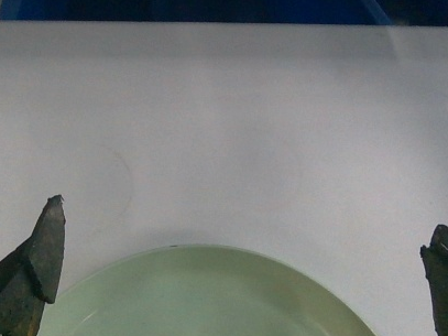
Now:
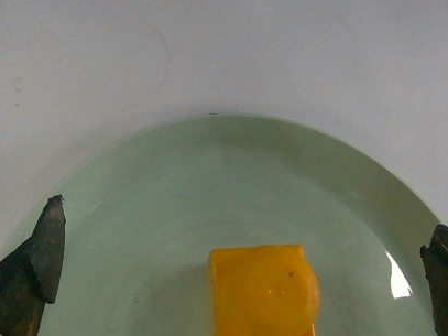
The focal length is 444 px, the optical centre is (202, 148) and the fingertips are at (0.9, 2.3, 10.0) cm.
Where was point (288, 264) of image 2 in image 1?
out of view
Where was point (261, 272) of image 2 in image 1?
out of view
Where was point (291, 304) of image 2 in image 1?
out of view
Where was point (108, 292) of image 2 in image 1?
out of view
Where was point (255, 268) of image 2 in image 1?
out of view
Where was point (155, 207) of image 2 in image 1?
out of view
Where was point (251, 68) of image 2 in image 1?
[208, 193]
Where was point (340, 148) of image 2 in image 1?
[293, 277]
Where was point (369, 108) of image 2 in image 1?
[315, 229]
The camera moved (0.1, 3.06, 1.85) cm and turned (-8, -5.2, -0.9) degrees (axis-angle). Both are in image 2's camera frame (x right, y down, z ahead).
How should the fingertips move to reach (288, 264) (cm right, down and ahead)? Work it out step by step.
In image 1: out of view, so can't triangulate
Estimated depth: about 12.4 cm
Right of the camera = (x - centre x) * depth / focal length = (288 - 202) * 12.4 / 444 = 2.4 cm
Down from the camera = (y - centre y) * depth / focal length = (264 - 148) * 12.4 / 444 = 3.2 cm
From the fingertips = (right, down, depth) - fingertips = (2.4, 3.2, 12.4) - (0.9, 2.3, 10.0) = (1.5, 0.9, 2.4) cm
Between the fingers? no
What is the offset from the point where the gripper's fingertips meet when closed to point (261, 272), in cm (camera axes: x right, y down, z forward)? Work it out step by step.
In image 1: out of view, so can't triangulate
Estimated depth: about 12.3 cm
Right of the camera = (x - centre x) * depth / focal length = (261 - 202) * 12.3 / 444 = 1.6 cm
Down from the camera = (y - centre y) * depth / focal length = (272 - 148) * 12.3 / 444 = 3.4 cm
From the fingertips = (right, down, depth) - fingertips = (1.6, 3.4, 12.3) - (0.9, 2.3, 10.0) = (0.7, 1.1, 2.3) cm
Between the fingers? no
